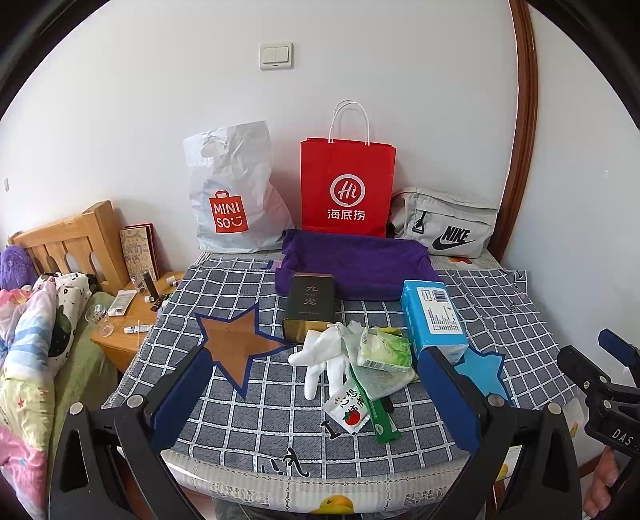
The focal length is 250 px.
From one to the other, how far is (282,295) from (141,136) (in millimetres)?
706

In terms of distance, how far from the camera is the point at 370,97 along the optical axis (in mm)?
528

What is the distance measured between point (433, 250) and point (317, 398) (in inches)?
20.48

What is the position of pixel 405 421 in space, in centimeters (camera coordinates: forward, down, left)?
(29.3, 20.4, -12.7)

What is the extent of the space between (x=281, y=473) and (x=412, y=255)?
22.12 inches

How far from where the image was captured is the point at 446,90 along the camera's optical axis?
1.602ft

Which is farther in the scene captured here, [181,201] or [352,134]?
[181,201]

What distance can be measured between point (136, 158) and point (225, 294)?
1.996ft

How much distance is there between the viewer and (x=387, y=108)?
1.782 feet

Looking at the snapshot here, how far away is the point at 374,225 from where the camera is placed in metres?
0.628

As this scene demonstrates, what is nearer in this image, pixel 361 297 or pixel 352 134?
pixel 361 297

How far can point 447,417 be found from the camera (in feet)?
0.246

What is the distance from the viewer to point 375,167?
21.10 inches

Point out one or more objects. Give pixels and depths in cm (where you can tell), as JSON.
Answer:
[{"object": "light switch", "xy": [276, 56]}, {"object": "checked cloth", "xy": [304, 404], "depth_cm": 31.4}, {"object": "wooden headboard", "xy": [68, 240]}, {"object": "white wall", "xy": [360, 60]}]

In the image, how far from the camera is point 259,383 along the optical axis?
0.337m

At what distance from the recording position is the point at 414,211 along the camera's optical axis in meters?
0.617

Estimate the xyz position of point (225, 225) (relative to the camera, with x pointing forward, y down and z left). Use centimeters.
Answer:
(53.9, -12.2, 21.1)

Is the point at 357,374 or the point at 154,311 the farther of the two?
the point at 154,311
